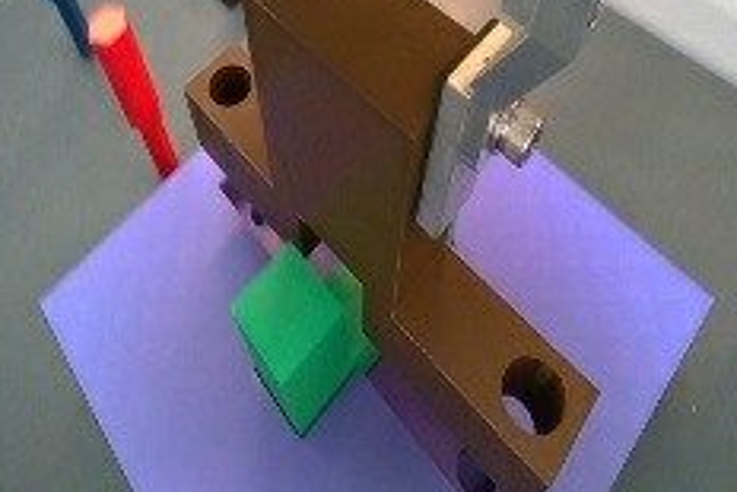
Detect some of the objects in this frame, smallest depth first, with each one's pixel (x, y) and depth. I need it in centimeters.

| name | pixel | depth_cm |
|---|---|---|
| green block | [293, 325] | 17.9 |
| green block | [347, 290] | 23.0 |
| red peg | [112, 36] | 26.1 |

